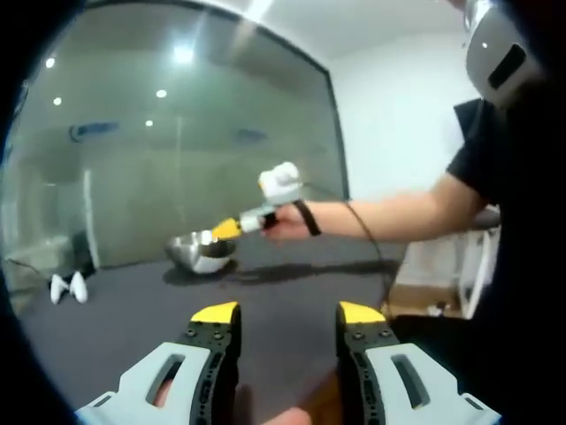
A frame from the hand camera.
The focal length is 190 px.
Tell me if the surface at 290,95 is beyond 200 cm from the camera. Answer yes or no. No
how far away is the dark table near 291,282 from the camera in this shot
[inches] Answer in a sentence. Looking through the camera, the dark table near 291,282 is about 13.9 in away.
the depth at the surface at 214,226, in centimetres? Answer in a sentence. The surface at 214,226 has a depth from the camera of 80.9 cm.
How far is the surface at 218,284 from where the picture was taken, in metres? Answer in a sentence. From the viewpoint of this photo, the surface at 218,284 is 0.362 m away.
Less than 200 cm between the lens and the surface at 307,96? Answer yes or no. Yes
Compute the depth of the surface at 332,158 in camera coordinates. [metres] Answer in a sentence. Looking through the camera, the surface at 332,158 is about 1.513 m away.
